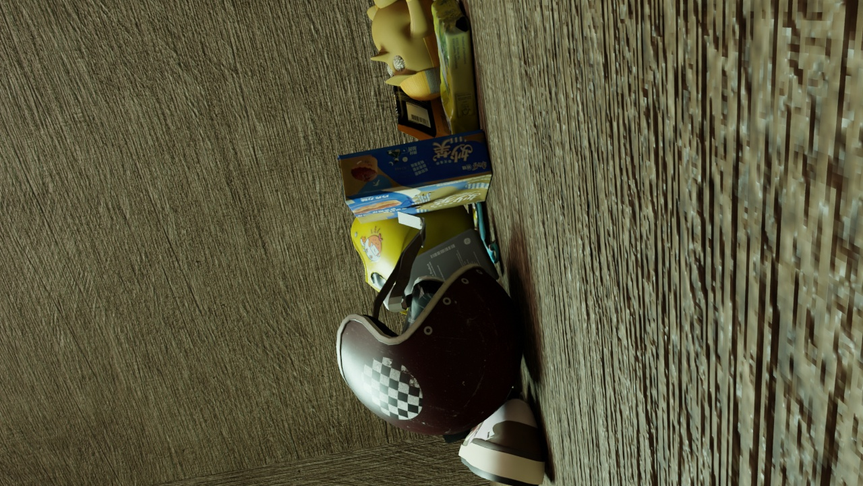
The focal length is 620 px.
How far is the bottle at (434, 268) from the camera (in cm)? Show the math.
Endpoints: (384, 302), (495, 266)
Real size ≈ 17.7 cm
Size in pixels = sqrt((495 - 384)^2 + (302 - 266)^2) = 117 px
Depth = focal length * real size / size in pixels = 620 * 17.7 / 117 = 93.8 cm
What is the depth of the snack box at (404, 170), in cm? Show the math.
Endpoints: (343, 191), (490, 163)
Real size ≈ 21.9 cm
Size in pixels = sqrt((490 - 343)^2 + (191 - 163)^2) = 150 px
Depth = focal length * real size / size in pixels = 620 * 21.9 / 150 = 90.5 cm
